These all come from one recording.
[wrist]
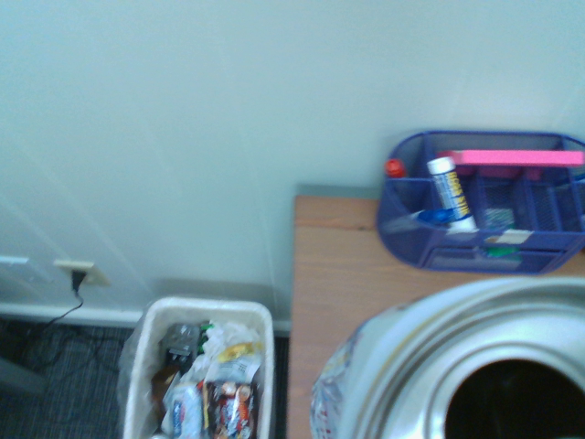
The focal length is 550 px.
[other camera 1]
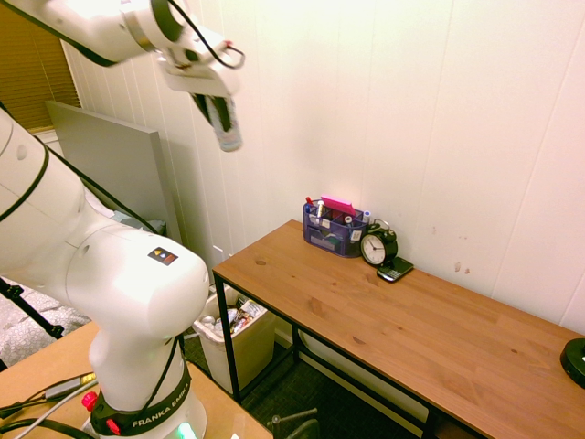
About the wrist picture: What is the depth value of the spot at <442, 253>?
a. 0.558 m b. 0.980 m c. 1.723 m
a
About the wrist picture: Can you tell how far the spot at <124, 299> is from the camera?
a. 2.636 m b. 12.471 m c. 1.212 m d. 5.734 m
c
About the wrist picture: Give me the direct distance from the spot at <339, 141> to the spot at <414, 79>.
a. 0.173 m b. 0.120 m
b
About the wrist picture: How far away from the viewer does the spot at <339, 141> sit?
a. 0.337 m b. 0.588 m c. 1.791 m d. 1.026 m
b
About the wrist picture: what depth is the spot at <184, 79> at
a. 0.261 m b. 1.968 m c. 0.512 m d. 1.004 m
c
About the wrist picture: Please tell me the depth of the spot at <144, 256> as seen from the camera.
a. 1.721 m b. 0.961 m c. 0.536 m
b
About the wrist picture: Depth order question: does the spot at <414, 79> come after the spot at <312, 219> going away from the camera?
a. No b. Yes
a
